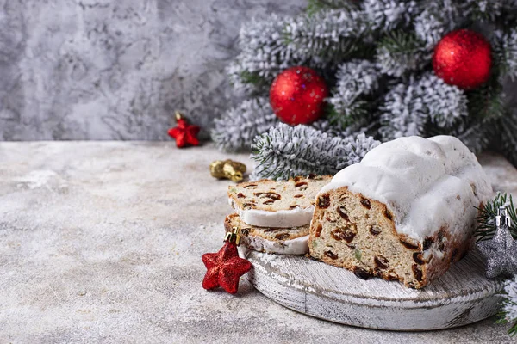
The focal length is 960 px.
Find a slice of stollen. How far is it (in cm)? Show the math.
Pixel: (277, 200)
Edge pixels: (230, 205), (329, 181)
Span in the image = sqrt((329 - 230)**2 + (205 - 181)**2) = 102 px
Actual span ~ 9.1 cm
Distance = focal length * actual span / span in the image = 960 * 9.1 / 102 = 85.6 cm
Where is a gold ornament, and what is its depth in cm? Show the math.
Pixel: (227, 169)
Edge pixels: (210, 168), (245, 172)
Span in the image = sqrt((245 - 210)**2 + (172 - 168)**2) = 35 px
Actual span ~ 4.0 cm
Distance = focal length * actual span / span in the image = 960 * 4.0 / 35 = 109.7 cm
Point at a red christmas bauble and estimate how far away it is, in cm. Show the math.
Pixel: (463, 58)
Edge pixels: (436, 46), (489, 72)
Span in the image = sqrt((489 - 436)**2 + (72 - 46)**2) = 59 px
Actual span ~ 6.6 cm
Distance = focal length * actual span / span in the image = 960 * 6.6 / 59 = 107.4 cm
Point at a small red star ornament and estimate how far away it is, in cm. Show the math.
Pixel: (225, 265)
Edge pixels: (218, 286), (237, 229)
Span in the image = sqrt((237 - 218)**2 + (286 - 229)**2) = 60 px
Actual span ~ 5.2 cm
Distance = focal length * actual span / span in the image = 960 * 5.2 / 60 = 83.2 cm
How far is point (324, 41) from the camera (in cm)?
111.9
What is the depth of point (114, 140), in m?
1.305
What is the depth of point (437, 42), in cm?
109.2
